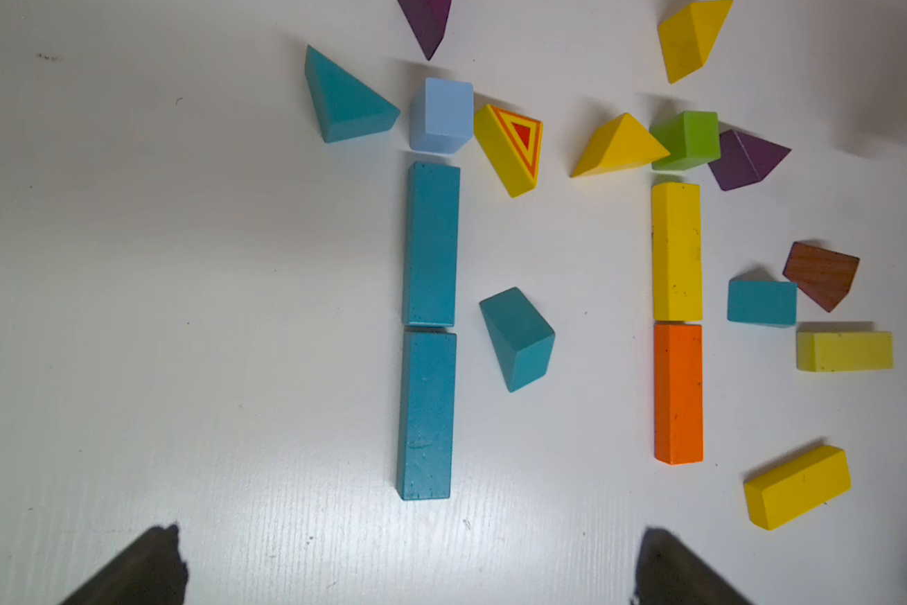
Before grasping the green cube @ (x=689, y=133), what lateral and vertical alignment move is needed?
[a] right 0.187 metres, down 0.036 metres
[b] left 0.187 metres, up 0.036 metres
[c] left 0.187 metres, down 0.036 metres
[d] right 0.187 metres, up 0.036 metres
d
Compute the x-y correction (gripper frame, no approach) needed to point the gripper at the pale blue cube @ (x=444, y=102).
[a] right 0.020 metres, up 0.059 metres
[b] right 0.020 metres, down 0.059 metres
a
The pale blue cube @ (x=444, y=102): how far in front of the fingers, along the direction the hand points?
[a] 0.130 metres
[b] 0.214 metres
b
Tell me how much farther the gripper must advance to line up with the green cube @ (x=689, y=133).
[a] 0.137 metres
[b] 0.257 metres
b
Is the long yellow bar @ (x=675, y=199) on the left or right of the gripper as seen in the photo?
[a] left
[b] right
b
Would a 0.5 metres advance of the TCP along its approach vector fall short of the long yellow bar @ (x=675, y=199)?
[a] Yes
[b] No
b
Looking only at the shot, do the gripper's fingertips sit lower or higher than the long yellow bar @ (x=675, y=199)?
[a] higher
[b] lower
b
